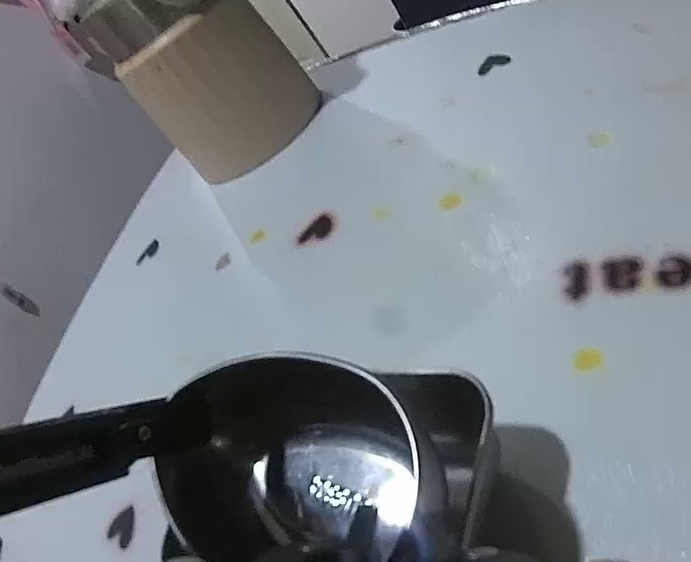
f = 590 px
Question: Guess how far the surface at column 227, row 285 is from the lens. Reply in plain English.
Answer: The surface at column 227, row 285 sits 441 millimeters from the camera.

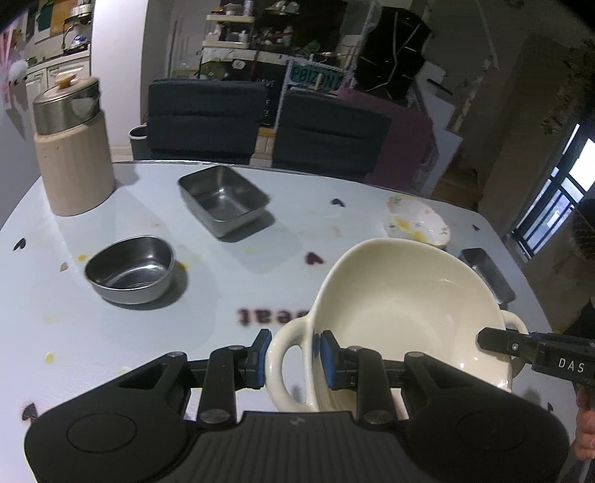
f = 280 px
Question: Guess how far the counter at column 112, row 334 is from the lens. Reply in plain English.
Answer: The counter at column 112, row 334 sits 266 millimeters from the camera.

